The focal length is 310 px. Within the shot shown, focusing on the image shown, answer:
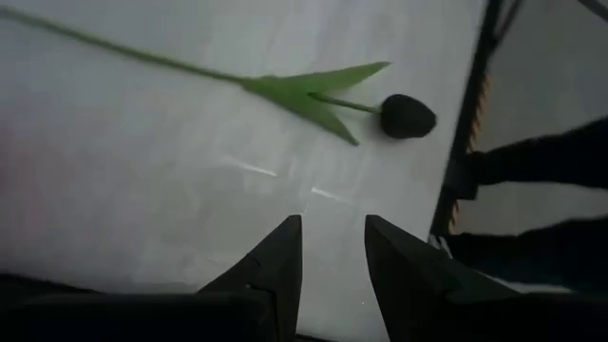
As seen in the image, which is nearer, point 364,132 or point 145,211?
point 145,211

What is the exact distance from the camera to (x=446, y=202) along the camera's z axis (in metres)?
0.294

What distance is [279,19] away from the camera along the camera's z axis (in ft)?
0.815

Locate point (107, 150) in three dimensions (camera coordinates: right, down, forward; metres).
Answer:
(-0.138, -0.016, 0.213)

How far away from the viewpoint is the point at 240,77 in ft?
0.785

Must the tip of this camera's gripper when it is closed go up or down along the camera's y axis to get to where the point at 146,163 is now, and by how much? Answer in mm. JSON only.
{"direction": "up", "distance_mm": 26}

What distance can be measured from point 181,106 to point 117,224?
9.5cm

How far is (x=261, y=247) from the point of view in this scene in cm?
7.6

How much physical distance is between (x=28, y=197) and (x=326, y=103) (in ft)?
0.724

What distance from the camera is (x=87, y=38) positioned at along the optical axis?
0.690 ft

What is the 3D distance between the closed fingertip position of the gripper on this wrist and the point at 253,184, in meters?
0.142

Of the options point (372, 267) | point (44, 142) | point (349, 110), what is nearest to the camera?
point (372, 267)

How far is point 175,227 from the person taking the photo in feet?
0.739

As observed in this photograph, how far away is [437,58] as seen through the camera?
0.291 metres

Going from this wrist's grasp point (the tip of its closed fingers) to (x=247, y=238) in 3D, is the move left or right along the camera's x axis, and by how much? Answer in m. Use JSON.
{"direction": "left", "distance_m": 0.056}

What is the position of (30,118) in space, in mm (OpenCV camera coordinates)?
(-181, -37, 201)

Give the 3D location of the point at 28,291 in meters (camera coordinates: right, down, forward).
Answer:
(-0.174, 0.074, 0.191)

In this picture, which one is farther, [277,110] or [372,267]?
[277,110]

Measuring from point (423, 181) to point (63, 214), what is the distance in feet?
0.934

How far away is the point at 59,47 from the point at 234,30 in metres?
0.118

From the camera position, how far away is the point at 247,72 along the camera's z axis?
0.241 meters

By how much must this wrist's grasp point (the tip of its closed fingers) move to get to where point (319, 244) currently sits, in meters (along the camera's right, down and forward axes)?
(0.001, 0.040, 0.147)

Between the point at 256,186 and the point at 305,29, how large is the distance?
13.6 centimetres

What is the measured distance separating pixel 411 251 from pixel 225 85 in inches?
8.00

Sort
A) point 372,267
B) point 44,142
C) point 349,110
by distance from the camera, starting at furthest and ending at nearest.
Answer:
point 349,110, point 44,142, point 372,267

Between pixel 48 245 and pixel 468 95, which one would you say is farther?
pixel 468 95

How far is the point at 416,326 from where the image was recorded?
0.222 feet
